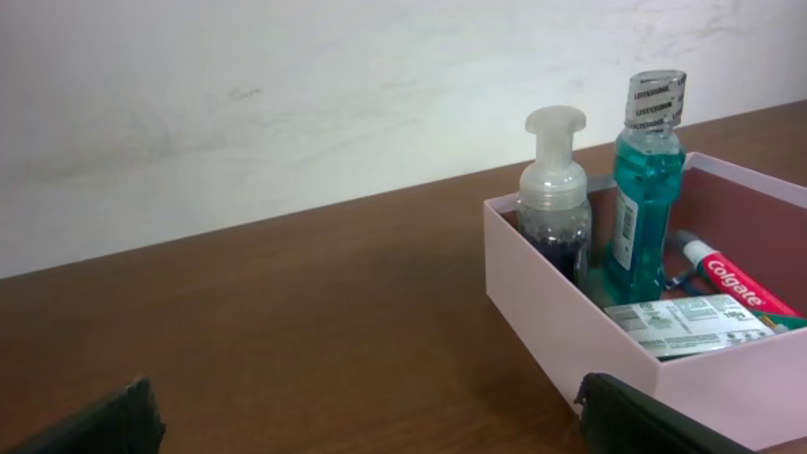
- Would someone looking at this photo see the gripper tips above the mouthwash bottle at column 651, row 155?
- No.
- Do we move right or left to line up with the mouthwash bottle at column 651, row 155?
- Right.
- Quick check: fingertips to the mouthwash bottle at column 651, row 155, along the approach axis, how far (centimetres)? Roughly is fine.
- 22 centimetres.
